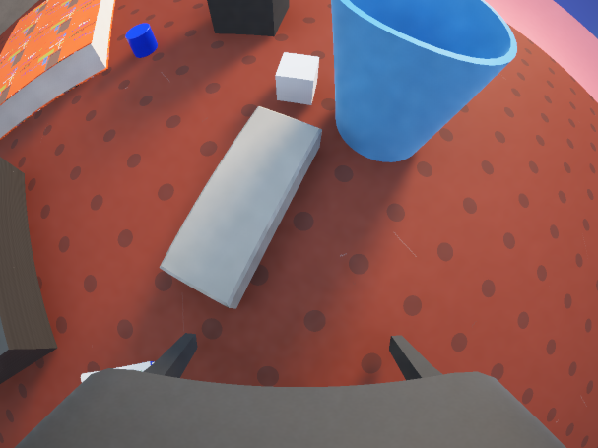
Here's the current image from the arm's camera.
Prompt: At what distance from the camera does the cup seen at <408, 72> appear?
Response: about 82 millimeters

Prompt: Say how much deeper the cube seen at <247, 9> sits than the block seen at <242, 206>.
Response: about 40 millimeters

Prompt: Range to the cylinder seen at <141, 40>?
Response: about 166 millimeters

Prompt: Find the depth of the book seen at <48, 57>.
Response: about 149 millimeters

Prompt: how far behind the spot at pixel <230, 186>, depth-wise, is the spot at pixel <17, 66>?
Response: about 24 millimeters

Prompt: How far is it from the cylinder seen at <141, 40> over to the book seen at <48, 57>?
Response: about 90 millimeters

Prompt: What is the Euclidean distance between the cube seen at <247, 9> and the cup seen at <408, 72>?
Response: about 149 millimeters

